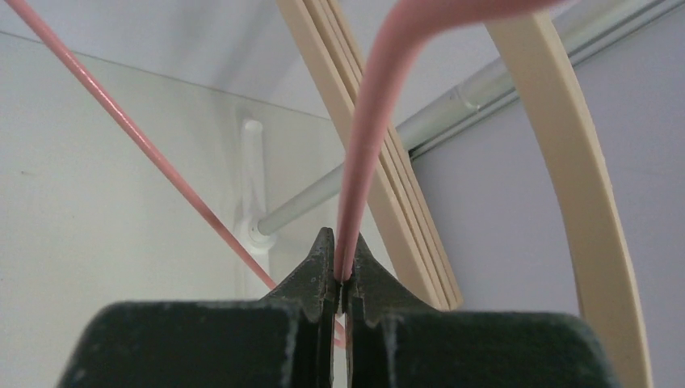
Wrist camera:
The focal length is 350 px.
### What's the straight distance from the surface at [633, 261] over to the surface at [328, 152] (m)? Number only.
0.515

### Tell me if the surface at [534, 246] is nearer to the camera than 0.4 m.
nope

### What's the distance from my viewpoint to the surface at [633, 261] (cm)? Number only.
51.1

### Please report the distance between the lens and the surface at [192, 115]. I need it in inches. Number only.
20.4

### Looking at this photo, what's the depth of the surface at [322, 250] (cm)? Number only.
11.1

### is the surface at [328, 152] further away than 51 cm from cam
yep

